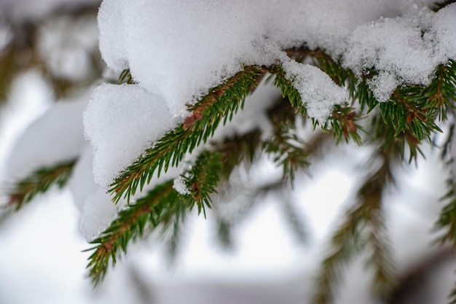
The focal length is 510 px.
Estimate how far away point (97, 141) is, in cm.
31.7
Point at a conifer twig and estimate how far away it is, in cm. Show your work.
Position in the image: (188, 133)
Opposite edges: (114, 197), (261, 68)
Apparent span = √((261 - 114)² + (197 - 68)²) = 196 px
Actual span ≈ 11.6 cm
Distance = focal length · actual span / apparent span = 510 · 11.6 / 196 = 30.2 cm
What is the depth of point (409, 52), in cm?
31.2
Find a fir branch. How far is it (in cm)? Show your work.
Position in the image: (169, 203)
Opposite edges: (87, 266), (258, 135)
Apparent span = √((258 - 87)² + (266 - 135)²) = 215 px
Actual span ≈ 14.8 cm
Distance = focal length · actual span / apparent span = 510 · 14.8 / 215 = 35.1 cm
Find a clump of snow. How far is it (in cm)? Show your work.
Position in the image: (123, 127)
Opposite edges: (95, 179), (146, 90)
Apparent span = √((146 - 95)² + (179 - 90)²) = 103 px
Actual span ≈ 6.3 cm
Distance = focal length · actual span / apparent span = 510 · 6.3 / 103 = 31.2 cm
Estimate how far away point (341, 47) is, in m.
0.339
